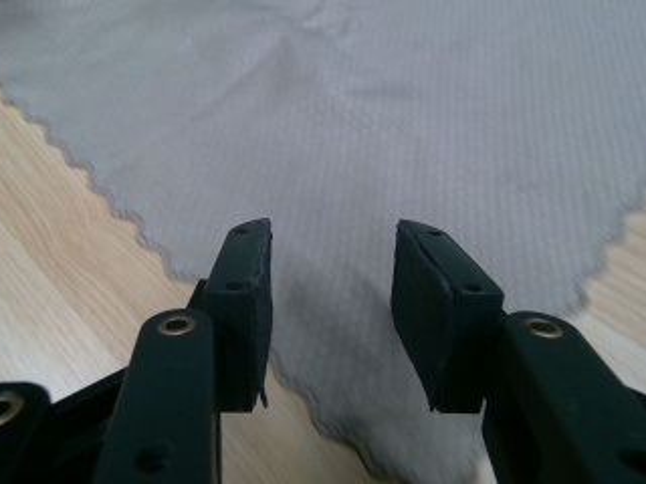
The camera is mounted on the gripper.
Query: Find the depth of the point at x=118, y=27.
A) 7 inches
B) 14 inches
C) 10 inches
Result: A)
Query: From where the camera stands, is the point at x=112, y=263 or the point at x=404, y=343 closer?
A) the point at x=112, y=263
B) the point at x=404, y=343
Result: B)
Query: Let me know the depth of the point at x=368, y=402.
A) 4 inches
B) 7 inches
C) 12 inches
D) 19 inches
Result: A)
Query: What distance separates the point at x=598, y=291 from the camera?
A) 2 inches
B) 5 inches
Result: B)
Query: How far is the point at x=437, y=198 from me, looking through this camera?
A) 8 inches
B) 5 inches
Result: B)
